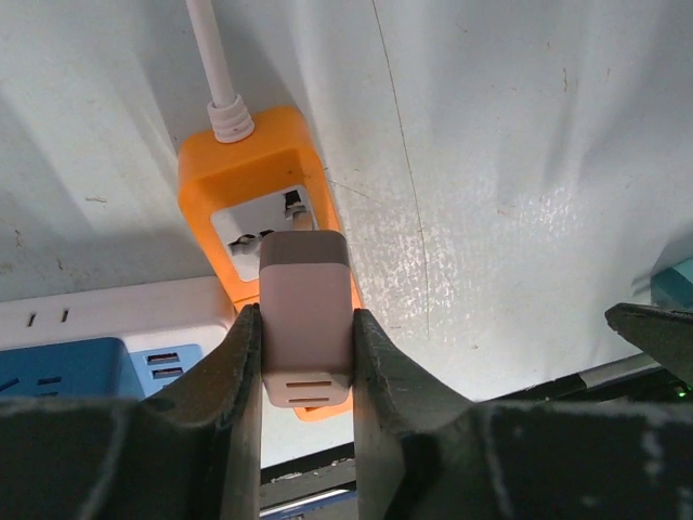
### Next: the point at 389,320 or the pale beige block-shaped plug at 305,314, which is closer to the camera?
The pale beige block-shaped plug at 305,314.

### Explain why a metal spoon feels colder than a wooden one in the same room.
Metal conducts heat away from your hand faster than wood does.

### how far away is the point at 417,121 from the camera in this shot
18.3cm.

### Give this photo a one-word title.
Gripping

### The point at 408,311 — depth?
25.7cm.

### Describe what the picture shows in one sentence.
A dark gripper holds a pale pinkish-beige block with a grey end over an orange outlet-like block with a white cord, on a scuffed white surface.

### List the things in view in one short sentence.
There are dark gripper fingers, a pale block with a grey end, an orange block with a white cord, a white power strip, and blue items with slots.

